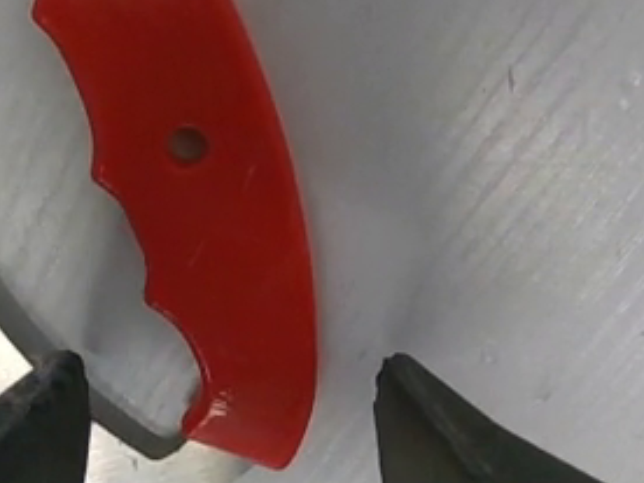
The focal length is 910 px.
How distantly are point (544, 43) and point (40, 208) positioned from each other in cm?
8.2

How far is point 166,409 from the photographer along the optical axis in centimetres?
15.8

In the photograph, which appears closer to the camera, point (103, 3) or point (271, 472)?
point (103, 3)

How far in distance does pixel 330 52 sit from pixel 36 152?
4.8 cm

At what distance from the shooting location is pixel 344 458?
0.16m

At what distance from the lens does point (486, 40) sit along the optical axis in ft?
0.45

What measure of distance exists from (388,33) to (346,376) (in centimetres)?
5.8

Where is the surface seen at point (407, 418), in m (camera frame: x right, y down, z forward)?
(0.011, 0.023, 0.120)

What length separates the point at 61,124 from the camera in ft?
0.46

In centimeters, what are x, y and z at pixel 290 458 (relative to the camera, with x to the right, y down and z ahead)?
(-0.6, 3.9, 16.1)

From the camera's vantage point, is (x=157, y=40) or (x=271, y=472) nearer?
(x=157, y=40)

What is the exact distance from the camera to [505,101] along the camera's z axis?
14.1 cm

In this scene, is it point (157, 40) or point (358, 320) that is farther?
point (358, 320)

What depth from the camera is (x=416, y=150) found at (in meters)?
0.14

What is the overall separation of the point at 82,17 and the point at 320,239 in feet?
0.17

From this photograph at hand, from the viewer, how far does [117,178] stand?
140mm

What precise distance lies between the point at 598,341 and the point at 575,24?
0.175 ft

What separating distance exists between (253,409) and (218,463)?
15mm

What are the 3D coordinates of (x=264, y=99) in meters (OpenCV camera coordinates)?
(-0.009, -0.021, 0.136)

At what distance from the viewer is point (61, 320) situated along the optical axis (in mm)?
151

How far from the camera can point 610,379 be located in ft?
0.52
